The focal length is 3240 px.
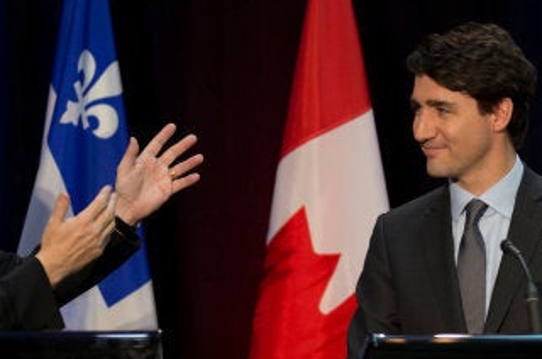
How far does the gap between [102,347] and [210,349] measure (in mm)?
5211

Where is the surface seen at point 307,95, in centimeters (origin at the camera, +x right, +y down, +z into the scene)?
(11, -25, 951)

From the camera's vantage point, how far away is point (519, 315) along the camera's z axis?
6881 mm

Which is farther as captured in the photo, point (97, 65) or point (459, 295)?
point (97, 65)

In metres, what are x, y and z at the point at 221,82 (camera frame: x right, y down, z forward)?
(-0.16, -0.31, 10.43)

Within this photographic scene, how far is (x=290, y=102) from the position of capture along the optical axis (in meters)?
9.62

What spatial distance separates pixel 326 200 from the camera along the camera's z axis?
30.6ft

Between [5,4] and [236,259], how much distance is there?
111 cm

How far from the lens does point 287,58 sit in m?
10.5

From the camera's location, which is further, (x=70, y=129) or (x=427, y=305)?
(x=70, y=129)

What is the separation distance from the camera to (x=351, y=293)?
361 inches

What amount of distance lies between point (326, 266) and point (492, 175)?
73.8 inches

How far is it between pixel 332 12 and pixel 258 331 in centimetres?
99

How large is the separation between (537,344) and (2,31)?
5.29 m

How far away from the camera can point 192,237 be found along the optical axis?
10.3 metres

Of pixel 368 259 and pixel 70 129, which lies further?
pixel 70 129

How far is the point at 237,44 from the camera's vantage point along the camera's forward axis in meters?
10.4

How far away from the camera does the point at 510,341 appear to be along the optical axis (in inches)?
197

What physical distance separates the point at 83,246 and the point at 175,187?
65cm

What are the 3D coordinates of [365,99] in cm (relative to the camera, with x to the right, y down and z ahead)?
(28, -24, 954)

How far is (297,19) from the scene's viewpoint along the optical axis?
34.5 feet
